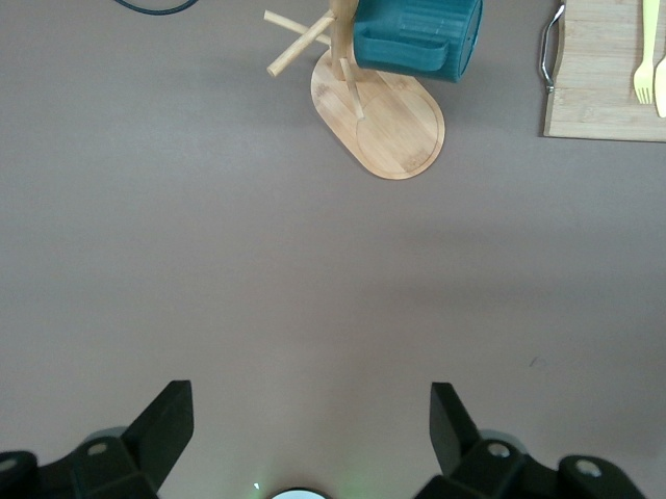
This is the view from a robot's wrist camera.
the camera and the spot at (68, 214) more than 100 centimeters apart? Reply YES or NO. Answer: NO
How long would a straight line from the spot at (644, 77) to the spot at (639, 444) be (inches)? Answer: 23.5 inches
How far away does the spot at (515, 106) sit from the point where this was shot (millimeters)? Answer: 590 millimeters
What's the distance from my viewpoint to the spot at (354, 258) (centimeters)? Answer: 63.1 centimeters
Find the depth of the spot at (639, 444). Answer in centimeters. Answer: 69.1 centimeters
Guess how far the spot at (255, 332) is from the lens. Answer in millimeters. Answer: 653 millimeters
